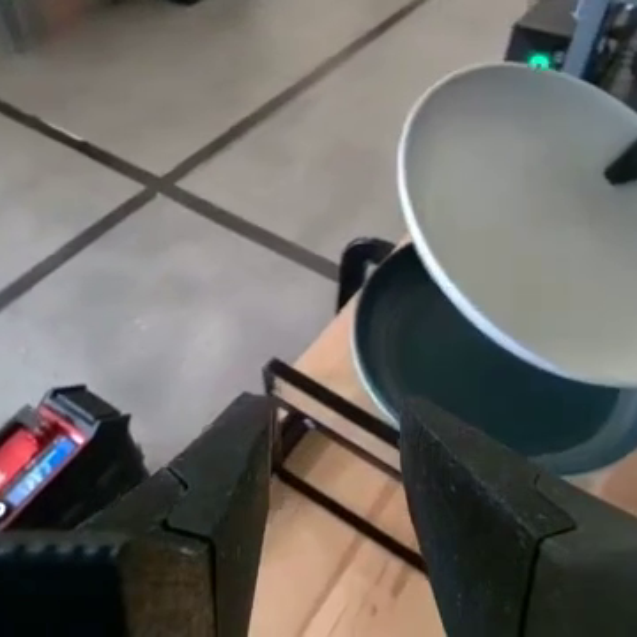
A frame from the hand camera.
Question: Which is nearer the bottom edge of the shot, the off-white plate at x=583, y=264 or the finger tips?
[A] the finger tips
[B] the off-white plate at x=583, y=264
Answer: A

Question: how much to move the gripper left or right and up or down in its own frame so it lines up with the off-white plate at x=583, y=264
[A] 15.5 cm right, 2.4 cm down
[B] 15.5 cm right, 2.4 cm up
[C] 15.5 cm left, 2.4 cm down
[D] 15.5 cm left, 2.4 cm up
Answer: A

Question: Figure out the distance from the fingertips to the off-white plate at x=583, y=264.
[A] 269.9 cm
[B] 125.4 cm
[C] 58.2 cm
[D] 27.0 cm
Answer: D

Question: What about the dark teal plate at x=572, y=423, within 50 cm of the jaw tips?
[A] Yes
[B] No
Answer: A

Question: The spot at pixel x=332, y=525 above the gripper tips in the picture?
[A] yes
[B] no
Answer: B

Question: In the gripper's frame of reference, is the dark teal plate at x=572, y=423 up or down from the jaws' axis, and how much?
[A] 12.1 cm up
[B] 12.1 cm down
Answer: B

